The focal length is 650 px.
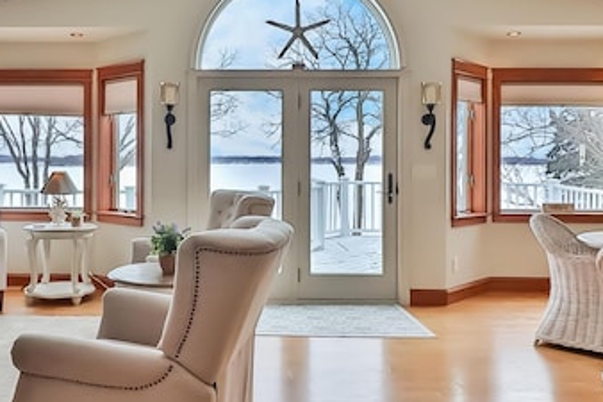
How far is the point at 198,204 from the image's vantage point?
18.6ft

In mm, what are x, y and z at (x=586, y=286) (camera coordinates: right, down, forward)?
(1811, 542, 4599)

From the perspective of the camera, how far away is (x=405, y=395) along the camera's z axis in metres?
3.68

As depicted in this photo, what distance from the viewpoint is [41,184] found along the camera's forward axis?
6101 millimetres

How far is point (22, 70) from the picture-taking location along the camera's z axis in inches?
235

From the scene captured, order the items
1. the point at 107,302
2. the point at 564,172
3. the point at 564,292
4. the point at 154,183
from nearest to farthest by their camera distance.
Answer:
the point at 107,302 → the point at 564,292 → the point at 154,183 → the point at 564,172

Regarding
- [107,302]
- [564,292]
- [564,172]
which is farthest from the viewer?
[564,172]

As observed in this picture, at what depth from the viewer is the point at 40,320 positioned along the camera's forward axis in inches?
190

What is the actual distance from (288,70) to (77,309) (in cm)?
270

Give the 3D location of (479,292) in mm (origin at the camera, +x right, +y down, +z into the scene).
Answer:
(1615, 833, 6466)

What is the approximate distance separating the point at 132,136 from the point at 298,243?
182cm

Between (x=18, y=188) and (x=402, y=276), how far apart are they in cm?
369

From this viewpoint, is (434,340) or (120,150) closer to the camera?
(434,340)

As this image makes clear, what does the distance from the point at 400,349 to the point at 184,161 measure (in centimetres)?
236

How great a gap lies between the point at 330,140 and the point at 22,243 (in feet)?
10.1

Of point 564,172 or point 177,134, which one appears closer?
point 177,134

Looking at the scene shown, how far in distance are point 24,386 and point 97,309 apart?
322cm

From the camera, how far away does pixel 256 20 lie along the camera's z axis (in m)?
5.74

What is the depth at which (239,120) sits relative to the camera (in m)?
5.73

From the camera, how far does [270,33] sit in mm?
5766

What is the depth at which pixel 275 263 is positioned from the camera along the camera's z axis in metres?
2.19

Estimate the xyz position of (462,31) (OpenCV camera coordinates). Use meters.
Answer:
(1.42, -1.52, 6.04)

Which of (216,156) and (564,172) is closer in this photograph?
(216,156)
